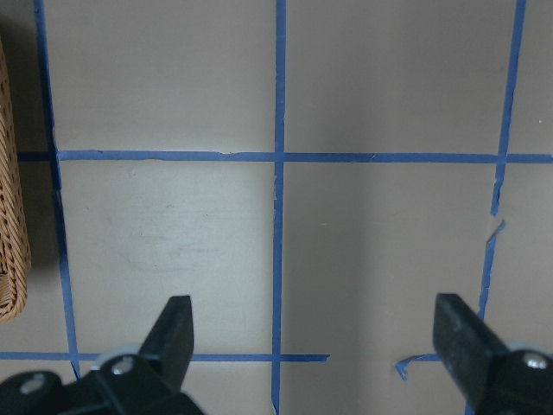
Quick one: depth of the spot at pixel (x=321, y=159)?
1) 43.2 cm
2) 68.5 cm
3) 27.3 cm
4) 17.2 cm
1
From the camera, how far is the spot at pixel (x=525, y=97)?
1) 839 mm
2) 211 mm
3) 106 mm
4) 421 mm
4
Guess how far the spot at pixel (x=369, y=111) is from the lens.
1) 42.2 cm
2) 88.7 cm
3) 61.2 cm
1
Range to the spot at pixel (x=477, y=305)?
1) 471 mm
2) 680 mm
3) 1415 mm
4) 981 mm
1
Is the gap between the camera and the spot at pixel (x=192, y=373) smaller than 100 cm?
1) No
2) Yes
2
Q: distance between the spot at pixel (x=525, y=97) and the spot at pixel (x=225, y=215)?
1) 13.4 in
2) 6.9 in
1
